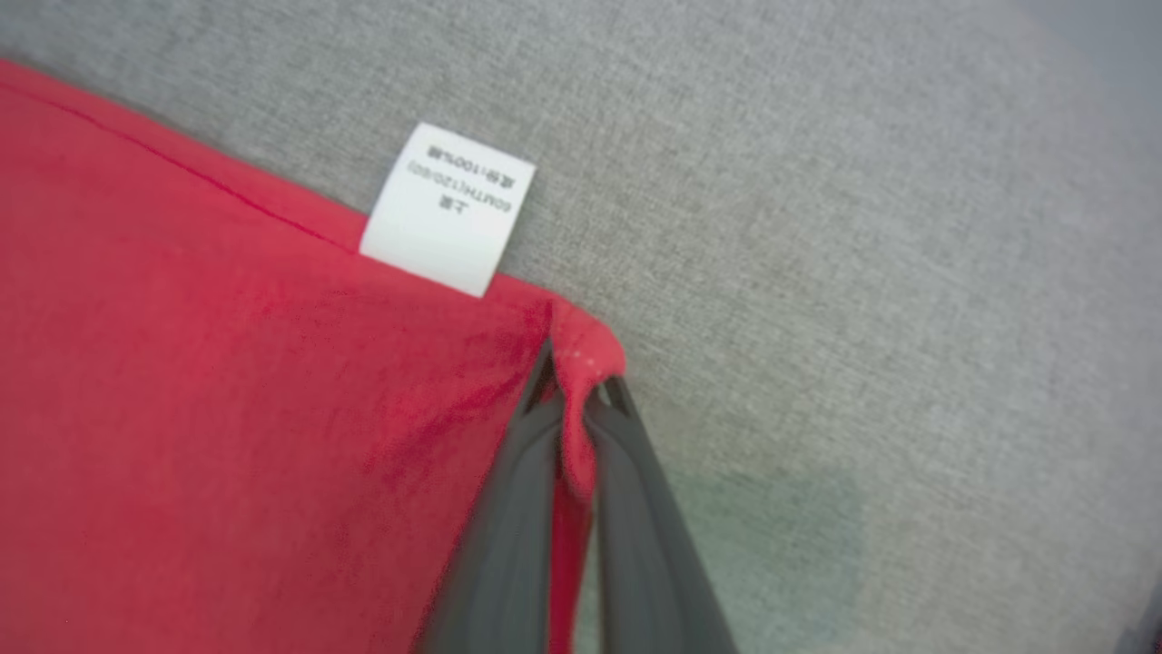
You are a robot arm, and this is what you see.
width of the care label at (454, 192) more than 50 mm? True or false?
False
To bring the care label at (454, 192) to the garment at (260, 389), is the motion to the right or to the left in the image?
left
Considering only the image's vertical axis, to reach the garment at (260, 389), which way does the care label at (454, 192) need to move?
down
